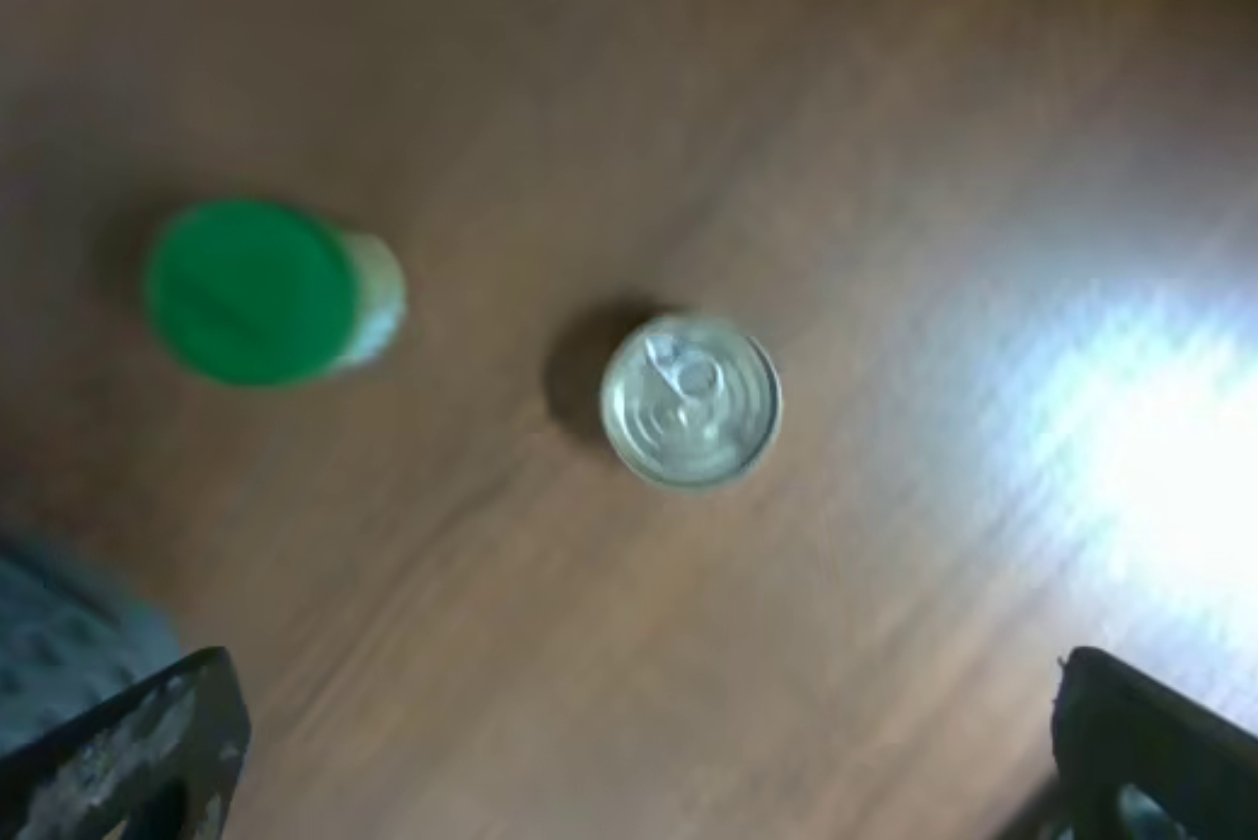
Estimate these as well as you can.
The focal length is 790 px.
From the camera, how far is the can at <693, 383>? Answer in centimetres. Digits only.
33.3

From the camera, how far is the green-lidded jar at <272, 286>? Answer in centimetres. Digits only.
27.4

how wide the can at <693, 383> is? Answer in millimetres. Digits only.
76

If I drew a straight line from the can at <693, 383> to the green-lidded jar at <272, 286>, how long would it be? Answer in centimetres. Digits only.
16.5

